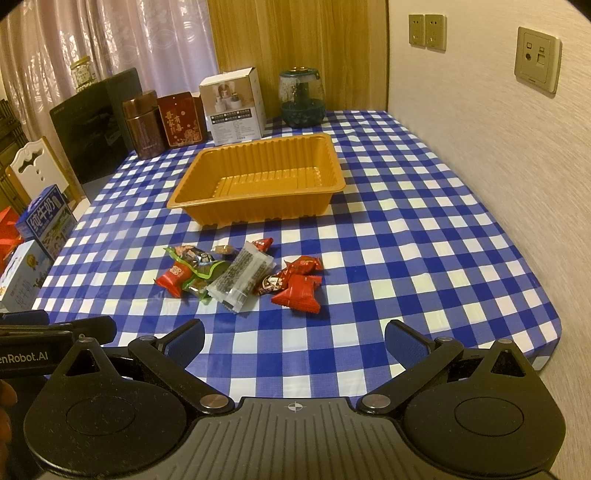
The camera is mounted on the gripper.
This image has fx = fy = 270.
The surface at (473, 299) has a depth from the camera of 29.1 centimetres.
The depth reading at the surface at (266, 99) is 72.8 centimetres.
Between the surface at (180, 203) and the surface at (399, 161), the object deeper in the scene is the surface at (399, 161).
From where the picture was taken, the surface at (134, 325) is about 31.6 centimetres away.
